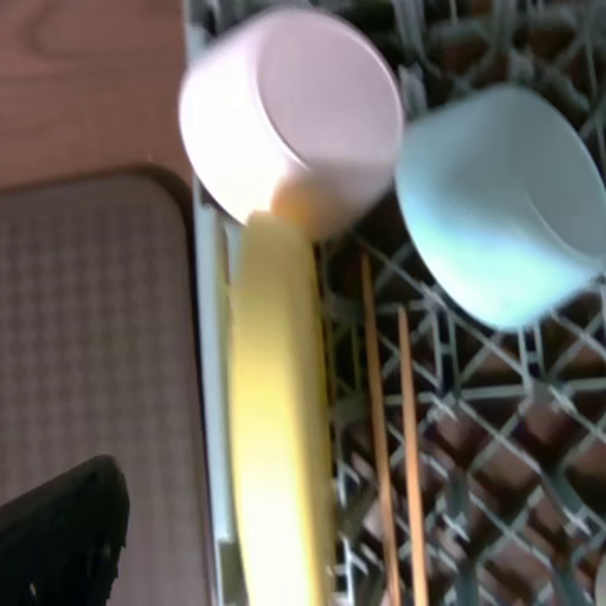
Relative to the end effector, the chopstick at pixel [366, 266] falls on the left.
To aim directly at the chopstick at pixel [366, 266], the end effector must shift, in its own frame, down.
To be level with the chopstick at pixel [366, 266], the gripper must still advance 10 inches.
